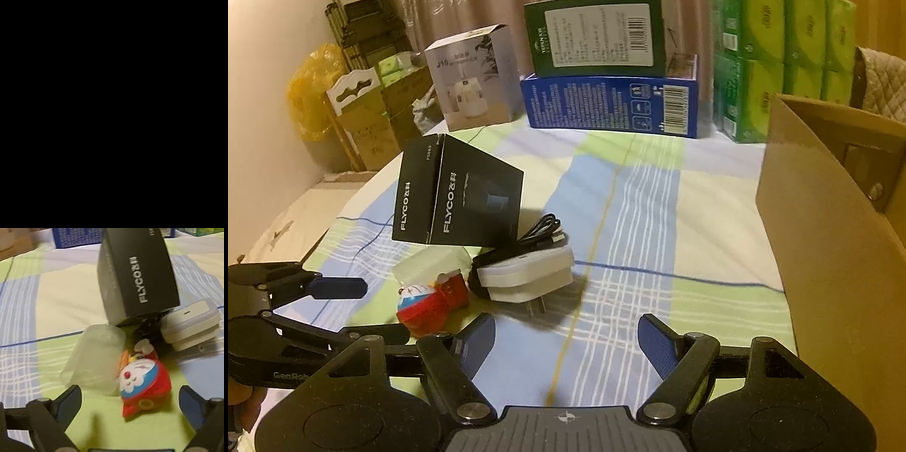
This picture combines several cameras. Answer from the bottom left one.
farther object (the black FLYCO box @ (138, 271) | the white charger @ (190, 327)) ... The white charger.
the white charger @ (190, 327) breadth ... 62 millimeters.
